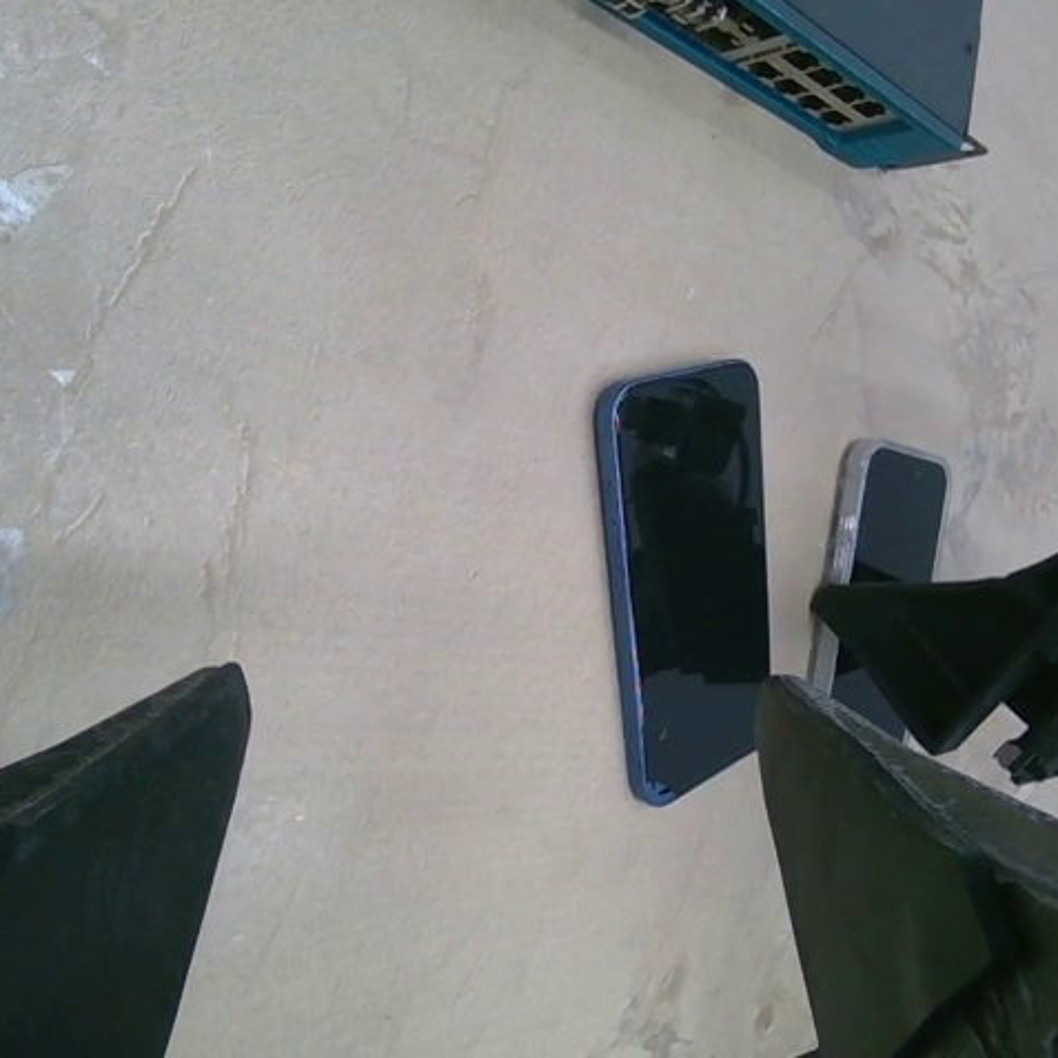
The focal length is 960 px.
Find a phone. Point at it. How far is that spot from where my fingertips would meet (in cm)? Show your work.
Where the fingertips would meet: at (497, 690), depth ≈ 14.8 cm
Phone: at (675, 420), depth ≈ 30.8 cm
Forward = object depth − fingertip depth = 30.8 − 14.8 = 16.0 cm
Right of the fingertips ≈ 4.8 cm
Down from the fingertips ≈ -6.1 cm
Distance = √(forward² + right² + down²) = √(16.0² + 4.8² + (-6.1)²) = 17.8 cm
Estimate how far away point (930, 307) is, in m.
0.425
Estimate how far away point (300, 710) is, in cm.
24.1
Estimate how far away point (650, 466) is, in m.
0.303
